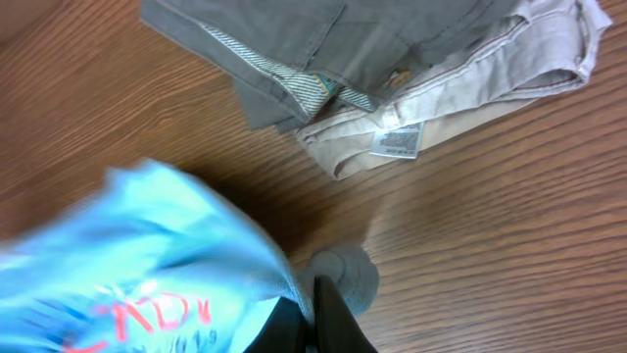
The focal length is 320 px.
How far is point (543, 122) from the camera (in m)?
0.240
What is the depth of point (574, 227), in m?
0.241
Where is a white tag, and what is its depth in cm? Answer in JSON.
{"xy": [397, 143], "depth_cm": 24.5}
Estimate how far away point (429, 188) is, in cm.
26.6
